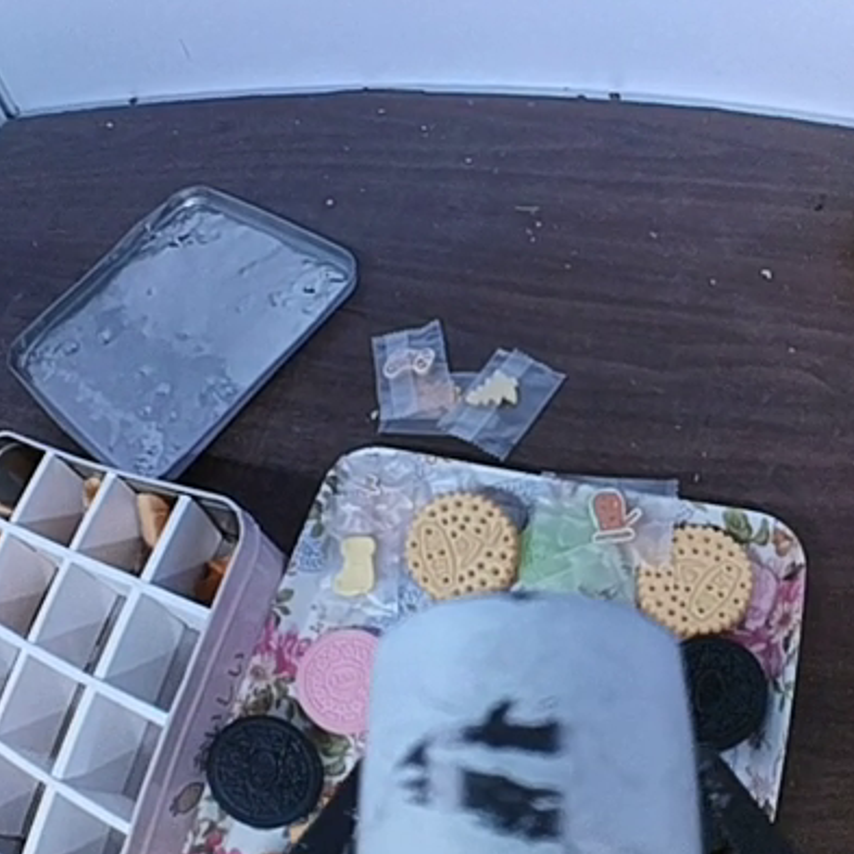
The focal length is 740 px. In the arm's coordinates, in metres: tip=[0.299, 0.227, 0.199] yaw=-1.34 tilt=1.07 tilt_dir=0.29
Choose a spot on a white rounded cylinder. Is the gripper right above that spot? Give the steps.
White rounded cylinder: at (529, 761)
Where the gripper would land: (539, 780)
Gap right in the image ≈ 0.003 m
Gap up in the image ≈ -0.002 m
Image right, in the arm's axes = (cos(yaw), sin(yaw)) = (cos(-1.34), sin(-1.34)) = (0.229, -0.973)
Image up, in the arm's axes = (-sin(yaw), cos(yaw)) = (0.973, 0.229)
Move = gap right · image right + gap up · image up = 0.003 · (0.229, -0.973) + (-0.002) · (0.973, 0.229) = (-0.001, -0.003) m
Goal = tip + move = (0.299, 0.227) + (-0.001, -0.003) = (0.298, 0.224) m
Distance to move = √((-0.001)² + (-0.003)²) = 0.003 m
Lined up (within 0.02 m)? 0.003 < 0.02, so yes
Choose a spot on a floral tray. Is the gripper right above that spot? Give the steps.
Floral tray: at (374, 490)
Where the gripper would land: (539, 780)
Gap right in the image ≈ -0.090 m
Gap up in the image ≈ 0.145 m
Image right, in the arm's axes = (cos(yaw), sin(yaw)) = (cos(-1.34), sin(-1.34)) = (0.229, -0.973)
Image up, in the arm's axes = (-sin(yaw), cos(yaw)) = (0.973, 0.229)
Move = gap right · image right + gap up · image up = -0.090 · (0.229, -0.973) + 0.145 · (0.973, 0.229) = (0.120, 0.121) m
Goal = tip + move = (0.299, 0.227) + (0.120, 0.121) = (0.419, 0.348) m
Distance to move = √(0.120² + 0.121²) = 0.170 m
Lined up (within 0.02 m)? 0.170 ≥ 0.02, so no
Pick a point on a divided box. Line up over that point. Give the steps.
Divided box: at (51, 679)
Where the gripper would land: (539, 780)
Gap right in the image ≈ -0.224 m
Gap up in the image ≈ 0.041 m
Image right, in the arm's axes = (cos(yaw), sin(yaw)) = (cos(-1.34), sin(-1.34)) = (0.229, -0.973)
Image up, in the arm's axes = (-sin(yaw), cos(yaw)) = (0.973, 0.229)
Move = gap right · image right + gap up · image up = -0.224 · (0.229, -0.973) + 0.041 · (0.973, 0.229) = (-0.011, 0.227) m
Goal = tip + move = (0.299, 0.227) + (-0.011, 0.227) = (0.288, 0.454) m
Distance to move = √((-0.011)² + 0.227²) = 0.227 m
Lined up before the move (within 0.02 m)? 0.227 ≥ 0.02, so no
